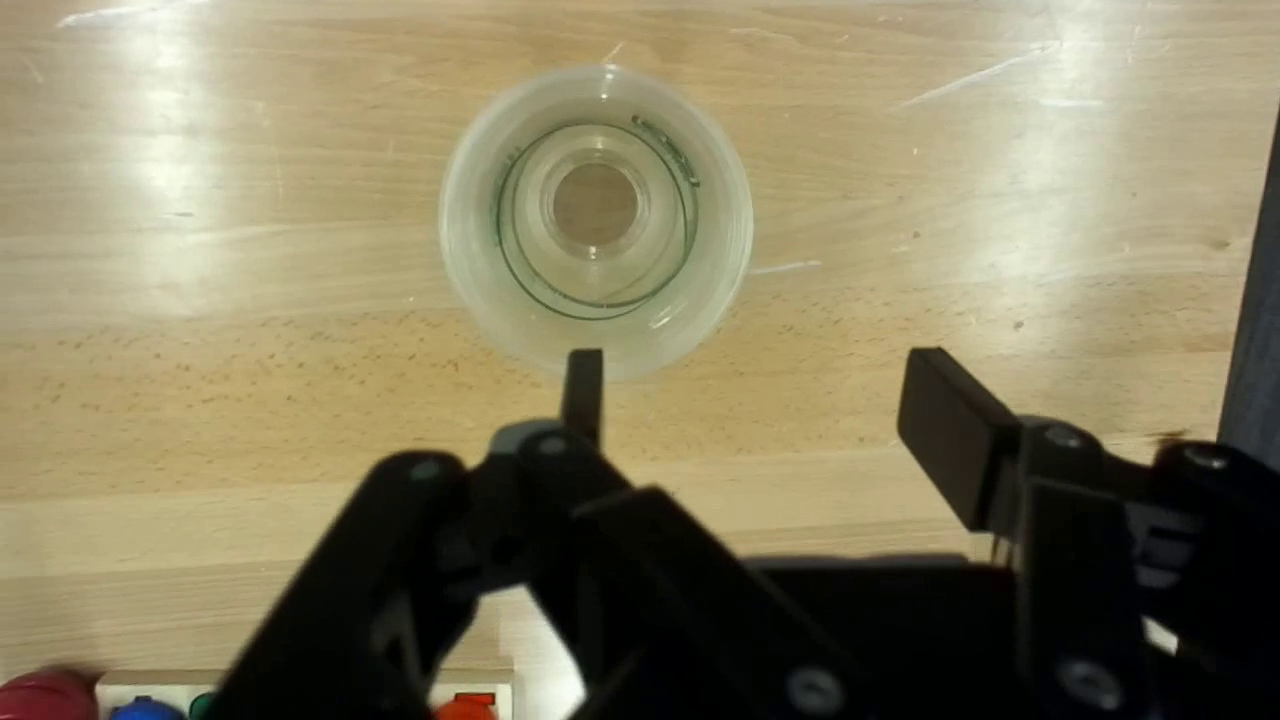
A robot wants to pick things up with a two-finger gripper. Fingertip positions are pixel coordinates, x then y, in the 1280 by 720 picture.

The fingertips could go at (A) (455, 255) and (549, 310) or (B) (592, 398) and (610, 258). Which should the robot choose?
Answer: B

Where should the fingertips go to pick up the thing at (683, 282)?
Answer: [[425, 248], [549, 235]]

